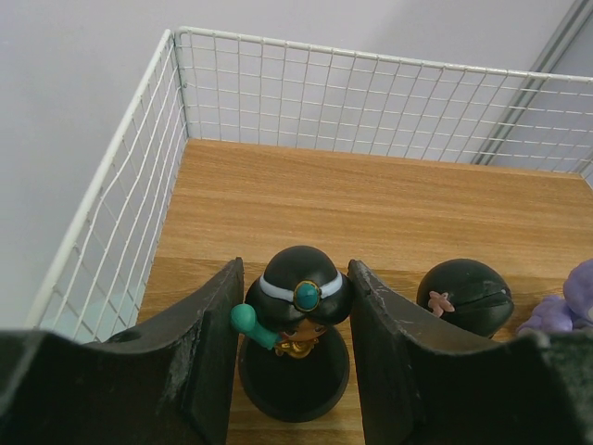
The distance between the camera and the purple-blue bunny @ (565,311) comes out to 16 cm.
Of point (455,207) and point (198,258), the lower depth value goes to point (198,258).
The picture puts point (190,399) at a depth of 7 cm.
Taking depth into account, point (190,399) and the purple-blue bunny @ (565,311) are 16 cm apart.
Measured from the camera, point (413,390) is 6 cm away.
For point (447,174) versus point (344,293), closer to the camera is point (344,293).
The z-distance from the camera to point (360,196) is 23 cm.
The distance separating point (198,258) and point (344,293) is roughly 9 cm.
